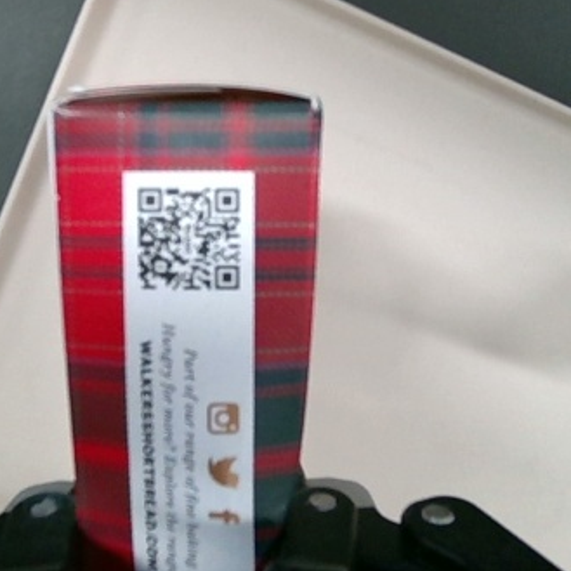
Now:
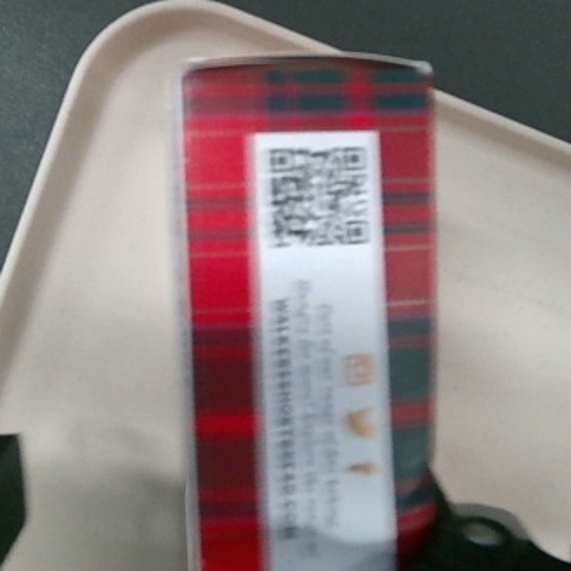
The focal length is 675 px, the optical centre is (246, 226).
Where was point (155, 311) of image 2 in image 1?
hidden
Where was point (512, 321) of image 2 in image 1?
[394, 171]
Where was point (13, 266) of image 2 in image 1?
[49, 106]
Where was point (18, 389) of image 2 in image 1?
[49, 192]
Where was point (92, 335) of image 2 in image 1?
hidden
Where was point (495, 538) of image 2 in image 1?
on the gripper
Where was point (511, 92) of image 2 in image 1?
[404, 7]
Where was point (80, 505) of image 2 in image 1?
hidden
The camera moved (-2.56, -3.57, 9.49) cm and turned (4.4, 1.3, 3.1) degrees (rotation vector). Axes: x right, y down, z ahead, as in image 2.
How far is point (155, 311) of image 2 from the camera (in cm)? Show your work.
In image 1: hidden, so can't triangulate
Depth by eye ≈ 20.3 cm
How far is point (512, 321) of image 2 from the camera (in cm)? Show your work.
In image 1: (394, 171)
Lens distortion: small
Corrected for the turn = (394, 171) rotated by (-4.4, -1.3, -3.1) degrees = (376, 216)
Parallax in x = 376 − 512 = -136 px
Pixels from centre = 376 − 246 = 130 px
Depth = (focal length × move right − pixels from centre × move ahead) / parallax = (675 × (-2.56) − 130 × 9.49) / (-136) = (-1728 − 1233.7) / (-136) = -2961.7 / (-136) = 21.8 cm
